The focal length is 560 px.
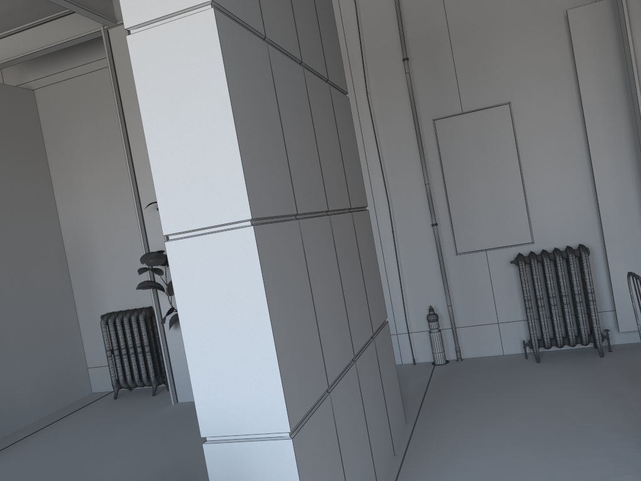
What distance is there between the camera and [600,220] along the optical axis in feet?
16.0

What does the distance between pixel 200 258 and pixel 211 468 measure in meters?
0.84

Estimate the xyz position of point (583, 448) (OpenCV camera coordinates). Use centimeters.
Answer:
(153, 121, 323)

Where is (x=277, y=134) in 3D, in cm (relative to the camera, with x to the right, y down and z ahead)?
(-19, -47, 248)

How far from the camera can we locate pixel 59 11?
6.04 m

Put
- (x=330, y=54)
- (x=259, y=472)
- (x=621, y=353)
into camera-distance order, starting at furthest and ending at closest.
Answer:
(x=621, y=353) > (x=330, y=54) > (x=259, y=472)

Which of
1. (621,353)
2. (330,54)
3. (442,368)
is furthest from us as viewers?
(442,368)

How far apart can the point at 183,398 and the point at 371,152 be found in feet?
10.4

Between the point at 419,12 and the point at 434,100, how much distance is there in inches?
33.4

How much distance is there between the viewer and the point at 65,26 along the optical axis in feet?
18.9

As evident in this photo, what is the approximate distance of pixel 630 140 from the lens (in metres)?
4.74

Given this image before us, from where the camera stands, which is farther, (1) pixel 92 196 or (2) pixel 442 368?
(1) pixel 92 196

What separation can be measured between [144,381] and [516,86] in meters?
4.93

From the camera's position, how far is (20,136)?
6.41 meters

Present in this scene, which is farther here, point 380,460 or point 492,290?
point 492,290

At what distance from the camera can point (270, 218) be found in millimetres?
2278

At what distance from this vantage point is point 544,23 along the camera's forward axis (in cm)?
501

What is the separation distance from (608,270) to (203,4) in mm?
4249

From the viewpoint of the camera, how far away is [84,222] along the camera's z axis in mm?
6667

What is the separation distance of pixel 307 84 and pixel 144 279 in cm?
417

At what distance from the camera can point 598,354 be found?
15.9 ft

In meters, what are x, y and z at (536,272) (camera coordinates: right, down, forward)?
(1.89, 0.28, 4.88)

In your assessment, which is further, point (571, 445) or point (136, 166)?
point (136, 166)
